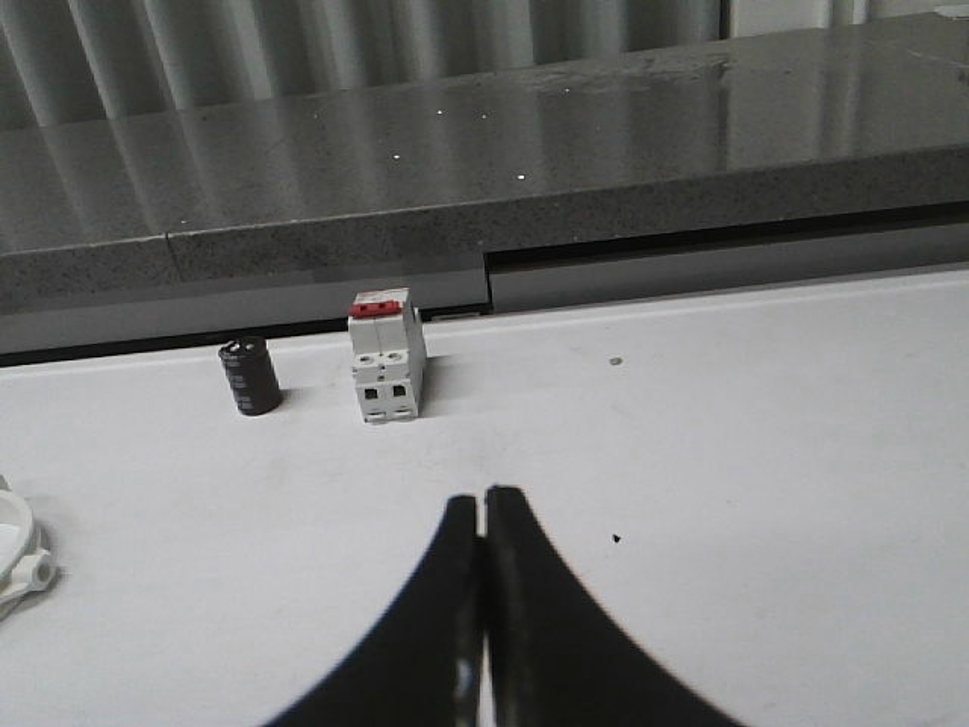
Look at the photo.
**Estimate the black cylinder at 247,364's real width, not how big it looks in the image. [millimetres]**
Best guess: 29 millimetres.

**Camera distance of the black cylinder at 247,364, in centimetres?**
It's 47.5 centimetres away.

